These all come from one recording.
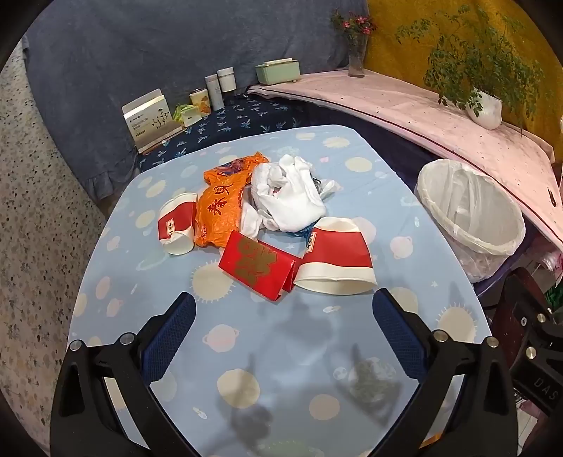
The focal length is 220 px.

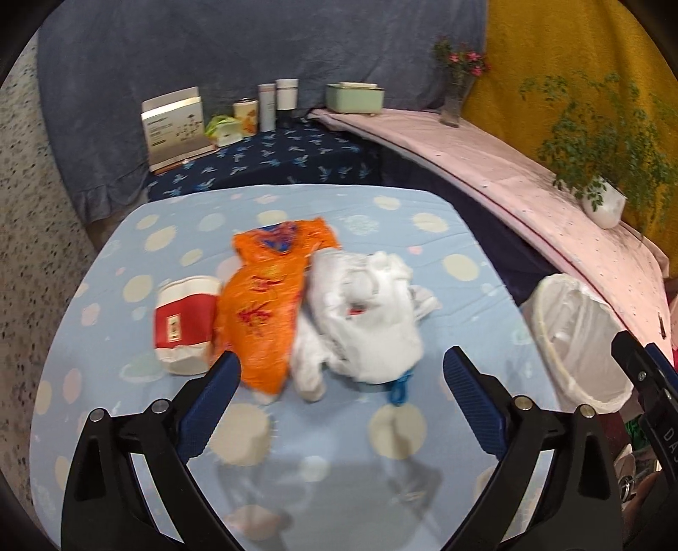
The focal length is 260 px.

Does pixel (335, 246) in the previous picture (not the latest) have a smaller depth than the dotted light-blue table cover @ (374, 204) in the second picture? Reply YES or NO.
YES.
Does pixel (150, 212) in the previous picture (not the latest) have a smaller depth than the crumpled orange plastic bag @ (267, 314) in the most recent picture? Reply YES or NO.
NO.
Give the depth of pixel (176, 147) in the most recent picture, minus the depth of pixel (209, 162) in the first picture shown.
6.1 inches.
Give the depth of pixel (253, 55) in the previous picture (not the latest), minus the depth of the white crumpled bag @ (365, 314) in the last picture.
24.9 inches.
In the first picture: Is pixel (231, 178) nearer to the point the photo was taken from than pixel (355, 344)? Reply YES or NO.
NO.
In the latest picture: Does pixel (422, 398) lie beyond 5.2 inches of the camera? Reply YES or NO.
YES.
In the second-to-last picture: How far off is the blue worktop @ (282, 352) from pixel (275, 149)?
16.5 inches.
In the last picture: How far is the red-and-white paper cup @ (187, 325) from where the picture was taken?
8.4 inches.
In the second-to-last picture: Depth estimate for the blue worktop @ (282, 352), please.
7.9 inches.
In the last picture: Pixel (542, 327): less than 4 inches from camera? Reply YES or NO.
NO.
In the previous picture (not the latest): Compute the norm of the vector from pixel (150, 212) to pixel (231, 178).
8.4 inches.
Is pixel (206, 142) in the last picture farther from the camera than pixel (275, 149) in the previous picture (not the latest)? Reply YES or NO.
YES.
